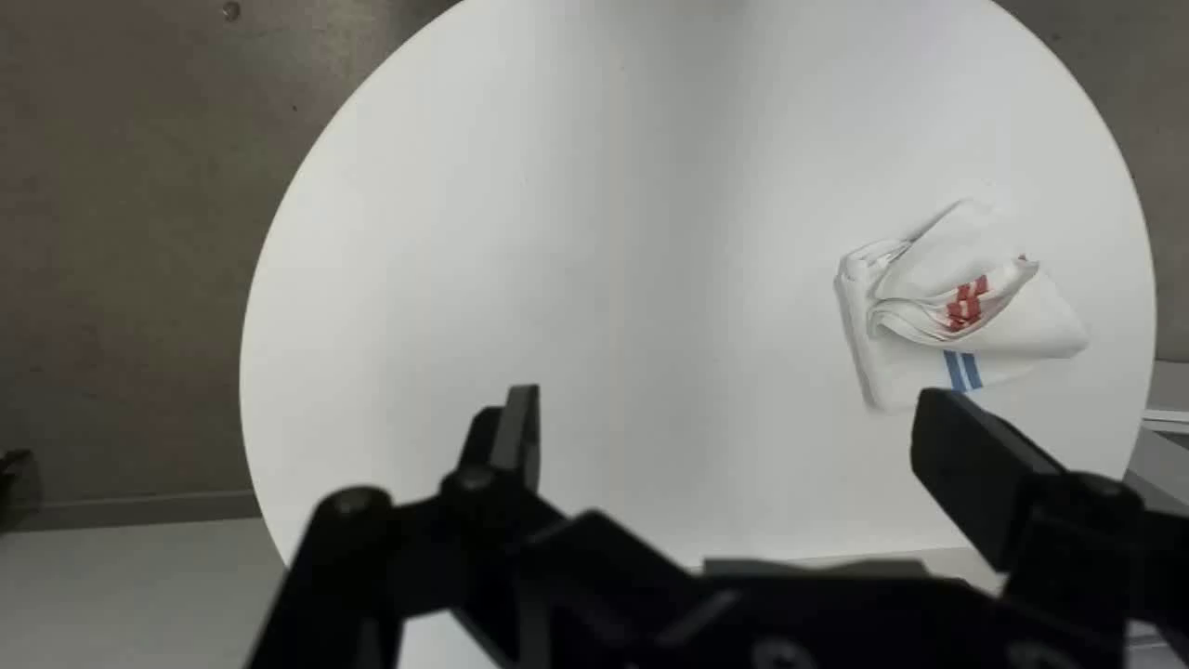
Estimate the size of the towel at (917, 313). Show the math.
True size ≈ 17.1 cm
Endpoints: (851, 338), (1042, 269)
Apparent size = sqrt((1042 - 851)^2 + (338 - 269)^2) = 203 px
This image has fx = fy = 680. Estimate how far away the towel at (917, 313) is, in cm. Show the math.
Depth = focal length * true size / apparent size = 680 * 17.1 / 203 = 57.3 cm
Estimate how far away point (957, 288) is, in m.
0.573
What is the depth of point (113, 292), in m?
1.506
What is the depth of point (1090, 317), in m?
0.692
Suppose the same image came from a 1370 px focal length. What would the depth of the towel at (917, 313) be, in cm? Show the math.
Depth = focal length * true size / apparent size = 1370 * 17.1 / 203 = 115.4 cm
